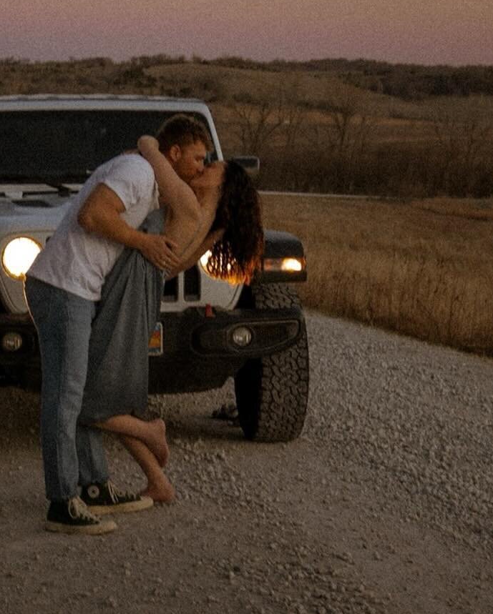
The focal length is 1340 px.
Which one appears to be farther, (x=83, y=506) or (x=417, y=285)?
(x=417, y=285)

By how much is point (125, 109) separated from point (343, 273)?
9.52 metres

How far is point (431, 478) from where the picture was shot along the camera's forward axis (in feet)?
23.3

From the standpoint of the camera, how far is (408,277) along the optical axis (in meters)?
17.5

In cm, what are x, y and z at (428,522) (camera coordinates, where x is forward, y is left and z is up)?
(625, -82, -97)

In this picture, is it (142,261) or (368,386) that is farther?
(368,386)

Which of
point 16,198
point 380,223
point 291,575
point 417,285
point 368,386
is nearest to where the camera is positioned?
point 291,575

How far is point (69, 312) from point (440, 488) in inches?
88.9

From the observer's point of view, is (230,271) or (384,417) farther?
(384,417)

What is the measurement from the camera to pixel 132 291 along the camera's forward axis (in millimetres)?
5835

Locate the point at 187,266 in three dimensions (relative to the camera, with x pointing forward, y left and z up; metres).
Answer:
(5.98, 0.27, 0.18)

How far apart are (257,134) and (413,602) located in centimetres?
6966

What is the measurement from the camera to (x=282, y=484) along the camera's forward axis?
22.3ft

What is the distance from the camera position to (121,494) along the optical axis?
6299mm

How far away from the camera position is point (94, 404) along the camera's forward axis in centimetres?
592

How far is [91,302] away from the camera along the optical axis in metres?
5.82

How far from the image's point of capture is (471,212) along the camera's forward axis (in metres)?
53.0

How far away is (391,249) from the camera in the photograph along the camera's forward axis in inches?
1179

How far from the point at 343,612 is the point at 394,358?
6.53 meters

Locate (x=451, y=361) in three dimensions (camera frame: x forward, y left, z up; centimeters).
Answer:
(1150, -172, -45)

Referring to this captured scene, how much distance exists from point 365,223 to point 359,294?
28198 mm

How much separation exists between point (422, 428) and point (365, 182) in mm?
62543

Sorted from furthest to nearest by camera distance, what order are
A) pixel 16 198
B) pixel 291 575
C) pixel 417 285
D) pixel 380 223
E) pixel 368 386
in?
pixel 380 223, pixel 417 285, pixel 368 386, pixel 16 198, pixel 291 575
